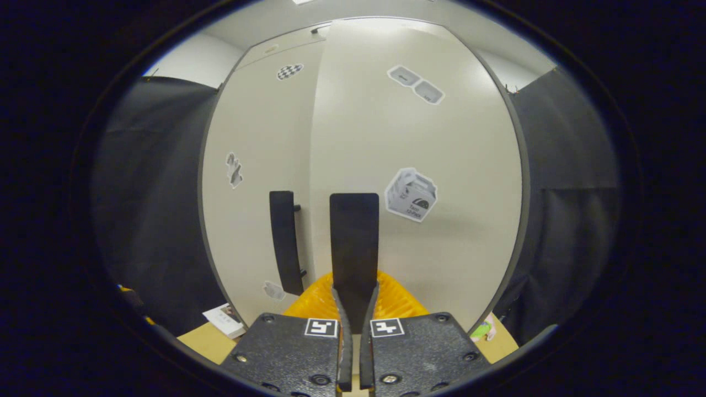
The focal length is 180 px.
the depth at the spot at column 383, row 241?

7.6 inches.

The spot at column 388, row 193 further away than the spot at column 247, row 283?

No.

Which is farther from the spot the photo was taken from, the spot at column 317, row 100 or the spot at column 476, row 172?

The spot at column 317, row 100.

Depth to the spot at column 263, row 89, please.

8.3 inches.

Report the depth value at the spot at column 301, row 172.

8.2 inches.

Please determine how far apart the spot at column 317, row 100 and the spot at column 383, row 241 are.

8.7 inches.

